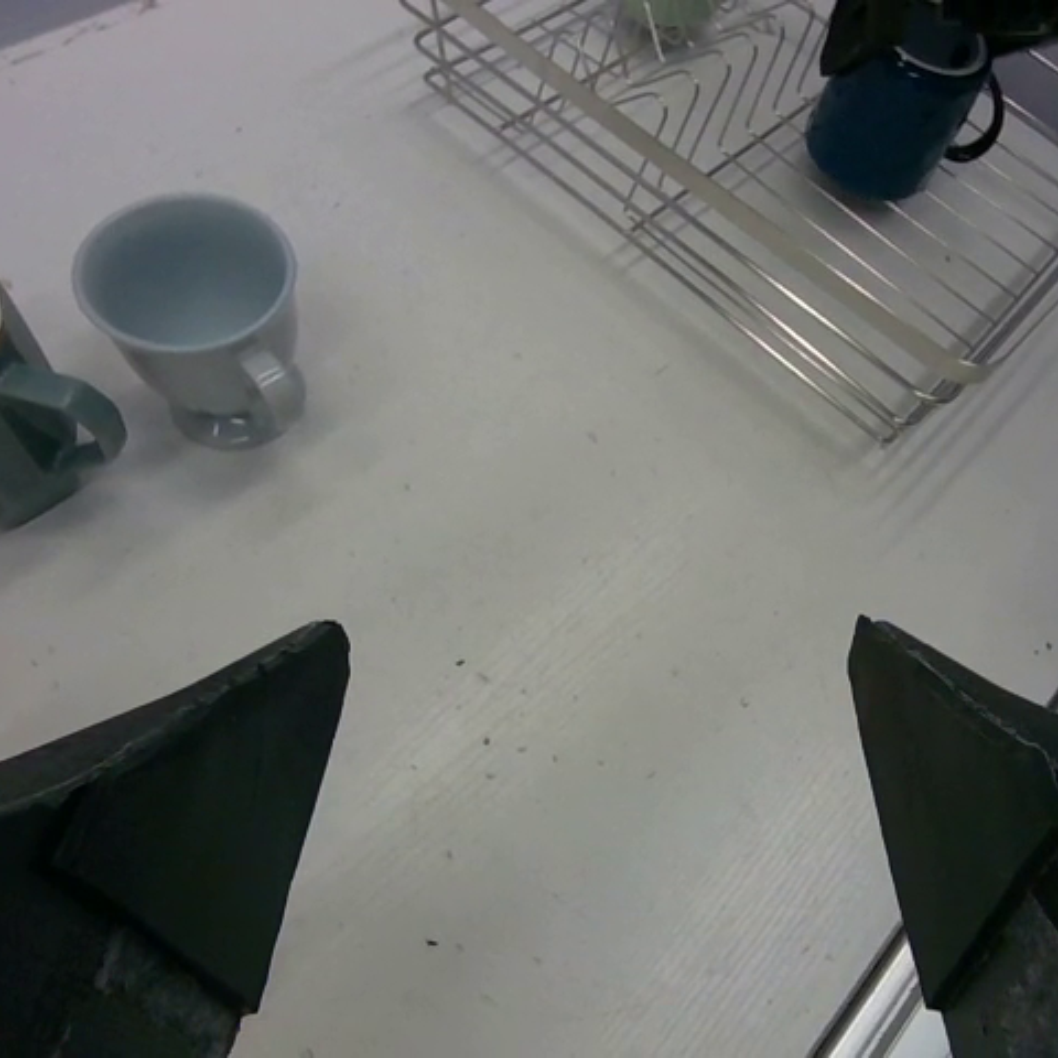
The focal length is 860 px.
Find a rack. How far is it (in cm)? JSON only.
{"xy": [940, 265], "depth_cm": 56.9}
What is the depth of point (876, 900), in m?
0.387
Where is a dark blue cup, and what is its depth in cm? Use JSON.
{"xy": [884, 120], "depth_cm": 52.3}
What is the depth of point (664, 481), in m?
0.461
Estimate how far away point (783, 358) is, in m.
0.512
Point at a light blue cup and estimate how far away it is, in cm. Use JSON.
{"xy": [186, 276], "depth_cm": 38.3}
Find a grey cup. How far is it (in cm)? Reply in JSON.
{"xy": [3, 452], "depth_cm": 33.7}
